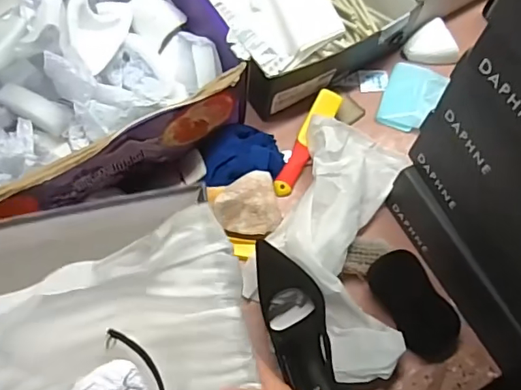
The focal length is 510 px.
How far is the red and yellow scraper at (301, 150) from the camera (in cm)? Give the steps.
Edge pixels: (334, 92), (278, 197)
True size ≈ 16.3 cm
Size in the image = sqrt((334 - 278)^2 + (197 - 92)^2) = 119 px
Distance from the camera = focal length * true size / size in the image = 510 * 16.3 / 119 = 69.9 cm
